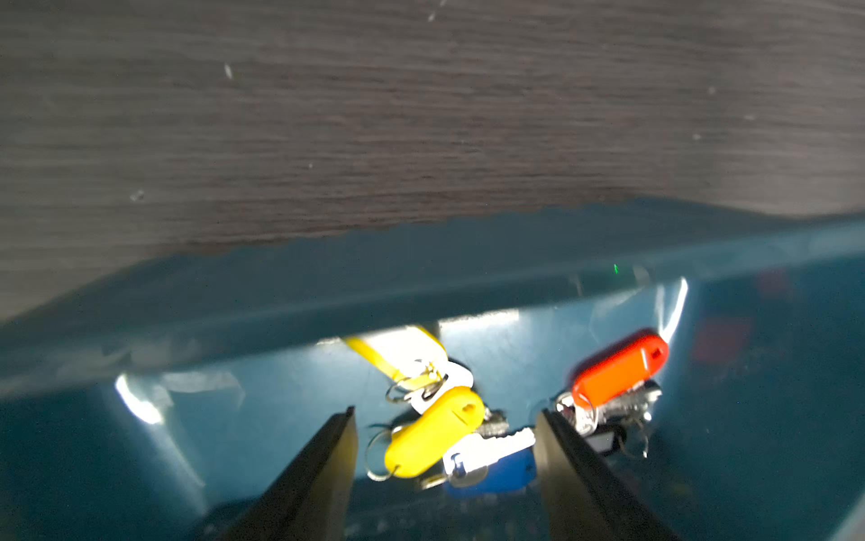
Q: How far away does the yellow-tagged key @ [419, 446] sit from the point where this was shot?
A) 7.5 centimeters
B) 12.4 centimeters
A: B)
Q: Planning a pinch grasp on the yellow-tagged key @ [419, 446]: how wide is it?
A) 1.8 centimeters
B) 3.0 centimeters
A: A)
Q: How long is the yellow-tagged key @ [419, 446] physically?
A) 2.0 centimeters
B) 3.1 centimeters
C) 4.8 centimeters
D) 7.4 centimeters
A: C)
